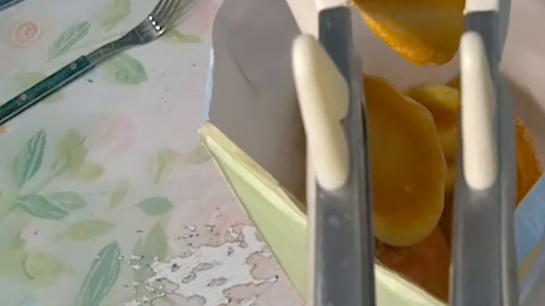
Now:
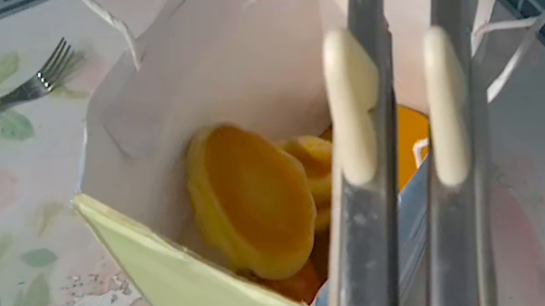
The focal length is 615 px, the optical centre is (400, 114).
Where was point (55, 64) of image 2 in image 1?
[166, 6]
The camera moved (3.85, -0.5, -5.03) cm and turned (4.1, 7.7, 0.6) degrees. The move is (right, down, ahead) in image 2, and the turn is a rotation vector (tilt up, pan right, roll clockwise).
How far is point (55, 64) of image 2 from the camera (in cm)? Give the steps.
Match in image 1: (166, 6)
Lens distortion: small, but non-square pixels can throw off triangulation
Depth ≈ 60.3 cm
